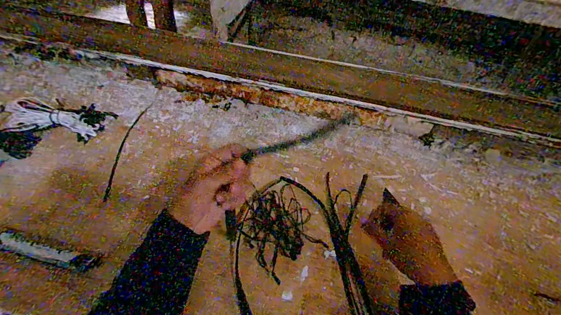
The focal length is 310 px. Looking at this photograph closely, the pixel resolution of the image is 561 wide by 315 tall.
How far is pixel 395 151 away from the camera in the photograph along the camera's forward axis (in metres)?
0.574

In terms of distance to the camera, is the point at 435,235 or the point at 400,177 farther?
the point at 400,177

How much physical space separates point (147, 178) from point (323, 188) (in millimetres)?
285

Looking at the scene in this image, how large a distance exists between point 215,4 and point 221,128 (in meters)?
1.110

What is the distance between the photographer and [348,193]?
0.508 m

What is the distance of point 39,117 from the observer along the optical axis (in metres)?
0.532

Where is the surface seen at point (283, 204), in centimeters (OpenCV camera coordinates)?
(0.5, 7.4, 48.6)

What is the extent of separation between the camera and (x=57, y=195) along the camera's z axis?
19.54 inches

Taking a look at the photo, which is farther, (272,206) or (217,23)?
(217,23)

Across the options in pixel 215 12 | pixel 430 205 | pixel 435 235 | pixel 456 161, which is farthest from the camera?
pixel 215 12

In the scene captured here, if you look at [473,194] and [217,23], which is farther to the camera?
[217,23]

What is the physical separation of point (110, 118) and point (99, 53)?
173 mm

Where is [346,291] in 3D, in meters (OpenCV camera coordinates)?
(0.088, 0.178, 0.410)

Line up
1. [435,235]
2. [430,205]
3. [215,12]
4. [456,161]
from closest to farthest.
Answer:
[435,235] → [430,205] → [456,161] → [215,12]

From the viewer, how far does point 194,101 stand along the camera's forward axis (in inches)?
24.33

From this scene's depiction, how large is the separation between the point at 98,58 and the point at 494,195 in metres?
0.800

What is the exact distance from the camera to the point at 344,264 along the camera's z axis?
0.433 m

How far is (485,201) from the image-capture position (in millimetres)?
518

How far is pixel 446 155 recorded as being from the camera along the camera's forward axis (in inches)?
22.65

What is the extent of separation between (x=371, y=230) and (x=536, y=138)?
0.361 m

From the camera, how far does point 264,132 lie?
58.9cm

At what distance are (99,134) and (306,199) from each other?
1.267ft

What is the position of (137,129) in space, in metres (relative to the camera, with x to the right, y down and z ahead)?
(-0.261, -0.050, 0.562)
